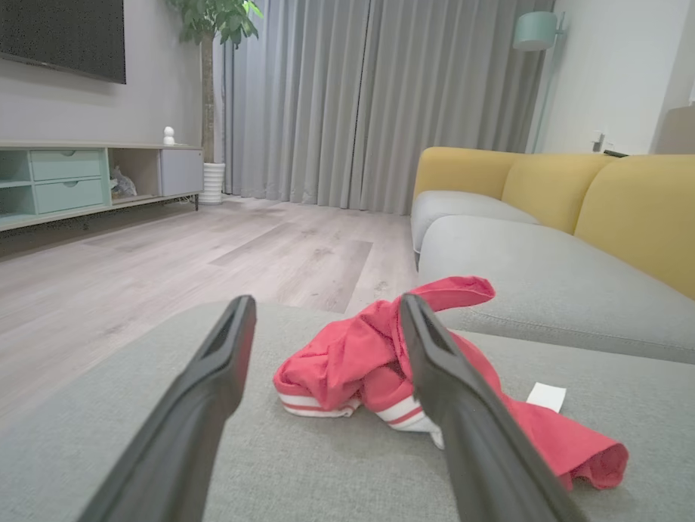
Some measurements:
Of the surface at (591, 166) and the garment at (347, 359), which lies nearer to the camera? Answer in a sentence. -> The garment at (347, 359) sits closer.
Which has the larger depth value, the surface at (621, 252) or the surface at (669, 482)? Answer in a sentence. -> I'd go with the surface at (621, 252).
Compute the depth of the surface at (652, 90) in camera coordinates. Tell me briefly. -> Approximately 1706 mm.
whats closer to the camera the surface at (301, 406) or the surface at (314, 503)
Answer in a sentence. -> That would be the surface at (314, 503).
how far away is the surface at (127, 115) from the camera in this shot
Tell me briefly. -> Looks like 2457 mm.
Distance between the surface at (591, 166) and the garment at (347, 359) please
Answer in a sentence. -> It comes to 1752 mm.
